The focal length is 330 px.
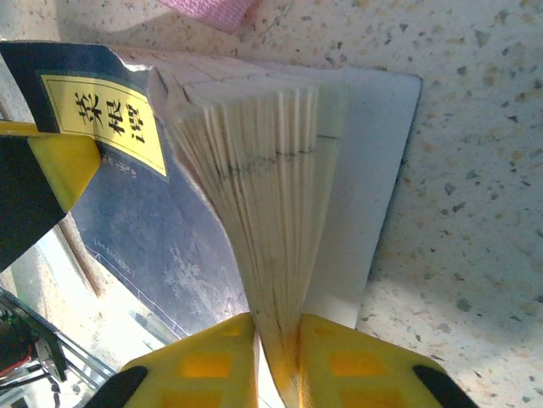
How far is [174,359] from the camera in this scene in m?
0.07

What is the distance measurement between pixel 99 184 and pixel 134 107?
2.57 inches

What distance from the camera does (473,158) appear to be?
0.08 m

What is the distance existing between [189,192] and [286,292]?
0.07 meters

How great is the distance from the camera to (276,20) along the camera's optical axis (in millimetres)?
99

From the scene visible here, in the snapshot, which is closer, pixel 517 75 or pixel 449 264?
pixel 517 75

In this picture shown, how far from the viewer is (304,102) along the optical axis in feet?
0.27

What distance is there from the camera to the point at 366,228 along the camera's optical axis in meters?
0.10

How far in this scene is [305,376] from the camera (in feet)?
0.22

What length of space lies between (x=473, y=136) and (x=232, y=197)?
0.193 feet

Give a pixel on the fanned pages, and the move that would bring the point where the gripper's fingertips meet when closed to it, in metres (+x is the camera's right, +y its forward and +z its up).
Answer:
[254,187], offset (-0.006, -0.014, 0.039)

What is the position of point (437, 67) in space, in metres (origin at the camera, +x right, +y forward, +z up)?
(0.039, 0.078, 0.033)

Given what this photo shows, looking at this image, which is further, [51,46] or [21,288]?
[21,288]

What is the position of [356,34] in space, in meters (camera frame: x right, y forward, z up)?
(0.022, 0.087, 0.045)

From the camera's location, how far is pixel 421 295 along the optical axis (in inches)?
3.87

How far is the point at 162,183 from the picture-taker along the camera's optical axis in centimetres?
14.4

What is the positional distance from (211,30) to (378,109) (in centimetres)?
6.6
